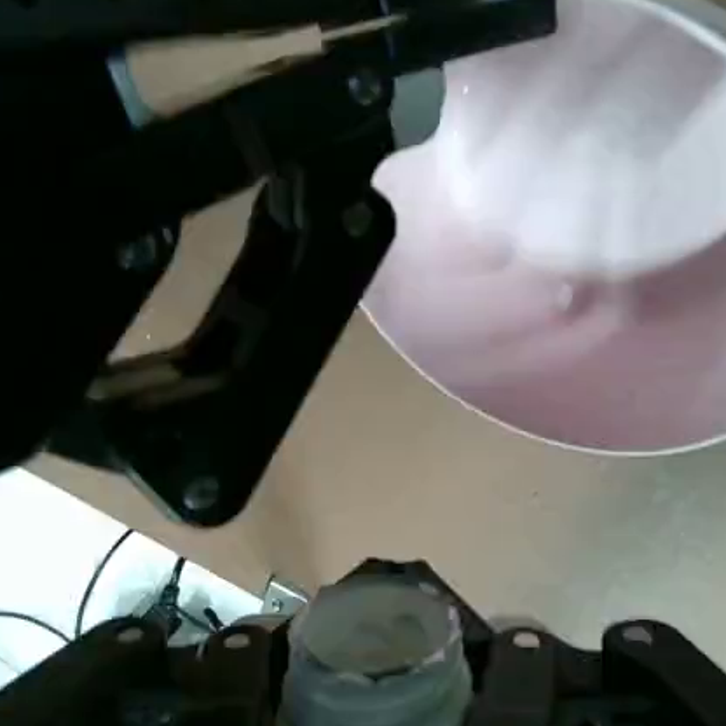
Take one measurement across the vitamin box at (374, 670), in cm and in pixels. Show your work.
True size ≈ 2.6 cm
Edge pixels: (288, 670), (468, 670)
Size in pixels = 468 - 288 = 180 px
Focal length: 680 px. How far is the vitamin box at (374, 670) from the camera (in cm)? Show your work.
Depth = focal length * true size / size in pixels = 680 * 2.6 / 180 = 9.8 cm
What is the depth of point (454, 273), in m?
0.21
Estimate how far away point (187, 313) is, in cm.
46.1
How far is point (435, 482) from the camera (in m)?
0.46
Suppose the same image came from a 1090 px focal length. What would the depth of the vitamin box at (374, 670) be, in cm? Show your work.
Depth = focal length * true size / size in pixels = 1090 * 2.6 / 180 = 15.7 cm
